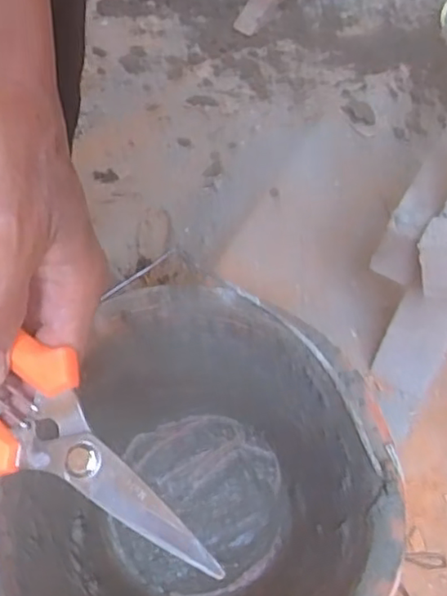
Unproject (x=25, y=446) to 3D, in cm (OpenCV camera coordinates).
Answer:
(-7.8, 5.9, 24.5)

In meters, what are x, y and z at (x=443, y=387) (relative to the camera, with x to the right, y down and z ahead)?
(0.222, 0.091, 0.617)

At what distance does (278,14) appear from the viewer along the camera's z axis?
39.50 inches

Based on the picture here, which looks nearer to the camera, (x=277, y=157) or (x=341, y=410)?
(x=341, y=410)

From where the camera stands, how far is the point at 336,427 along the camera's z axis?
39.8 centimetres

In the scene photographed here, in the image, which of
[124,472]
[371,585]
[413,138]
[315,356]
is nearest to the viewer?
[124,472]

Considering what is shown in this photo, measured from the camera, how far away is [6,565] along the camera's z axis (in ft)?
1.188

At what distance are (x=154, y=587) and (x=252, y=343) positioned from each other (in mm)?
220

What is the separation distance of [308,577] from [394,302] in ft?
1.140

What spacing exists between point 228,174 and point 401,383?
322mm

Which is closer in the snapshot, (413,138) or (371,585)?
(371,585)

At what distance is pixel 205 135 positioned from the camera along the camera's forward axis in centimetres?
81.9

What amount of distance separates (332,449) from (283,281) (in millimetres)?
253

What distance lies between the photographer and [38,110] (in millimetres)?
236

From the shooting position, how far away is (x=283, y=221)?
2.155ft

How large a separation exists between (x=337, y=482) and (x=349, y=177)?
0.406 metres

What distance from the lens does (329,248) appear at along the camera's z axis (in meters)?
0.677

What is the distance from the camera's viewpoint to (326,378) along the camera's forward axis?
38.6 cm

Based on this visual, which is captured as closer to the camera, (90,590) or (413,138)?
(90,590)

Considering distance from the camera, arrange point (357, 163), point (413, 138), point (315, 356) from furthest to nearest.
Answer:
point (413, 138) > point (357, 163) > point (315, 356)

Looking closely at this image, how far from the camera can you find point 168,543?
225 mm

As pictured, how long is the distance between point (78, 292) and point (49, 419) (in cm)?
5.3

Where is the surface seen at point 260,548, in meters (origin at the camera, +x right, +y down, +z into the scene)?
(0.029, 0.198, 0.488)
